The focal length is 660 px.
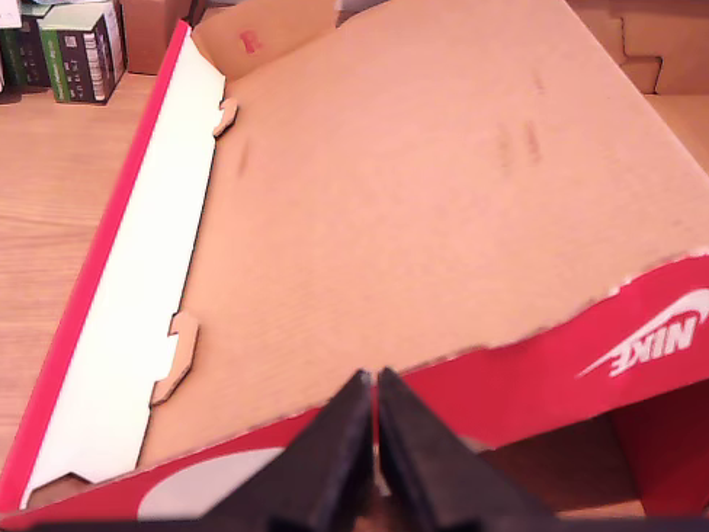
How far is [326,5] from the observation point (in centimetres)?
41.3

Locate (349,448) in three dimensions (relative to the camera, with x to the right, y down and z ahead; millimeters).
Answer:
(-1, 27, 98)

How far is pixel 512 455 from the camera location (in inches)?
9.91

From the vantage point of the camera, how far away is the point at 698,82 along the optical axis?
0.456 meters

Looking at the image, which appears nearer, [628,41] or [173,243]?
[173,243]

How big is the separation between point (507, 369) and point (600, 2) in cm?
35.4

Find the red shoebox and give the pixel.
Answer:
[458, 179]

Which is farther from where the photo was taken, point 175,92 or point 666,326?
point 175,92

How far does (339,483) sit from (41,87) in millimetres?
433

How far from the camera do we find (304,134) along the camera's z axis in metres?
0.334

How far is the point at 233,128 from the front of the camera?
1.244ft

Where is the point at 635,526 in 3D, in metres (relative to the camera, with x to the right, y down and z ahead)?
(0.024, 0.022, 0.057)

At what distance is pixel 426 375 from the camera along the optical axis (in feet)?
0.504

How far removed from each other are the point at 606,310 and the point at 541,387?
2.4 centimetres

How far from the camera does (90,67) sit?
0.424 meters

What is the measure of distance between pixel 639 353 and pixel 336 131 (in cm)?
20.4

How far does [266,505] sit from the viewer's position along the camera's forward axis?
0.083 m

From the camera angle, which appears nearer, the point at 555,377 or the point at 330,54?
the point at 555,377
